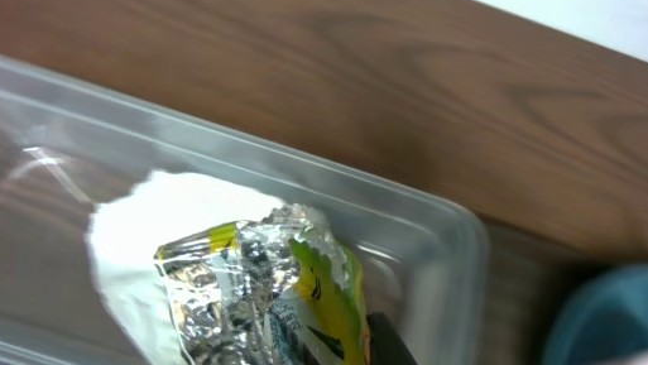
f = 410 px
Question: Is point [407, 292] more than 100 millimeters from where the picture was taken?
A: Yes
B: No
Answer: A

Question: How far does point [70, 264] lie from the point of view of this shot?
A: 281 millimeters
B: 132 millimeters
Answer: A

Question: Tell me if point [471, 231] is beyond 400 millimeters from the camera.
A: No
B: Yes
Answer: A

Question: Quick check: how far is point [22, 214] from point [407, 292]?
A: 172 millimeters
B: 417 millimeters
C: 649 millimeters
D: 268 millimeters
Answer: D

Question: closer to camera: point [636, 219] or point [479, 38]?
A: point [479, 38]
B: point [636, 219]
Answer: B

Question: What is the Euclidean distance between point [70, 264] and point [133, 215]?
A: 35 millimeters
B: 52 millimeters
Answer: B

